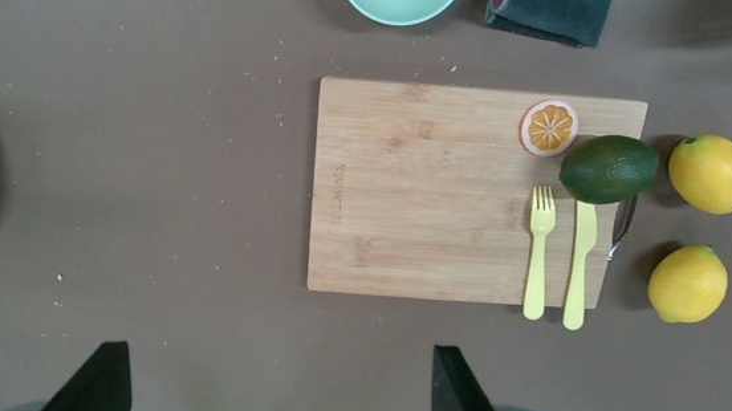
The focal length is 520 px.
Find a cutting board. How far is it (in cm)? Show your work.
Position in the image: (423, 190)
Opposite edges: (467, 301), (483, 89)
Span in pixels = √((483 − 467)² + (301 − 89)²) = 213 px
Actual span ≈ 23.6 cm
Distance = focal length × actual span ÷ span in pixels = 520 × 23.6 ÷ 213 = 57.6 cm
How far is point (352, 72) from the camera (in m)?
0.520
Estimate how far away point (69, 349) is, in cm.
62.9
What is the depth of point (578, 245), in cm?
54.9
